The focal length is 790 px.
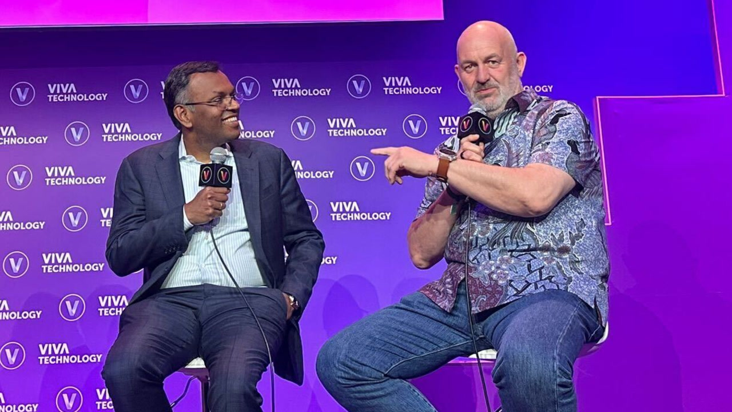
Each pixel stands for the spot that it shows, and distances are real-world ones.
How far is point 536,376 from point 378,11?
237 centimetres

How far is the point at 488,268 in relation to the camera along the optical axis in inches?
97.4

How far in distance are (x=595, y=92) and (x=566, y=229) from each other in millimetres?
1997

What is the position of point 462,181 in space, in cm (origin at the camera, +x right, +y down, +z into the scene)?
(28, -7, 233)

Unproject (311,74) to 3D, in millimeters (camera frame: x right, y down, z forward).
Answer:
(-290, -704, 4254)

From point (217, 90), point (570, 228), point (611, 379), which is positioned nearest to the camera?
point (570, 228)

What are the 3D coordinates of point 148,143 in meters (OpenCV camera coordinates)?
(-1.15, -0.33, 4.17)

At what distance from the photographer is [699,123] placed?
4.07 metres

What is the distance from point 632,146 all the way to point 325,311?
70.2 inches

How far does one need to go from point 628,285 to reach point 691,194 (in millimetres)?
562

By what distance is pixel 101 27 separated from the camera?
3.98 m

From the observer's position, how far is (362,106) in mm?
4227

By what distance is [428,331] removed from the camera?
2549mm

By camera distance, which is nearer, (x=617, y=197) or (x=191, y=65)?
(x=191, y=65)

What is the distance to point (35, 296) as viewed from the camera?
13.3 feet

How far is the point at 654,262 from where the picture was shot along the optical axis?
3.96m

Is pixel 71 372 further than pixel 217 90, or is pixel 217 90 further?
pixel 71 372

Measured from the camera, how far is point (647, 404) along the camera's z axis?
3828 mm

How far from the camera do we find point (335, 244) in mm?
4121

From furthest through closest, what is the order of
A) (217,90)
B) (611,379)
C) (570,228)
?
(611,379)
(217,90)
(570,228)

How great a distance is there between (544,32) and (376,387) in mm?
2529

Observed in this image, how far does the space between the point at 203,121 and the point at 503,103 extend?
114 centimetres

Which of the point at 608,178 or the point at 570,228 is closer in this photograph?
the point at 570,228
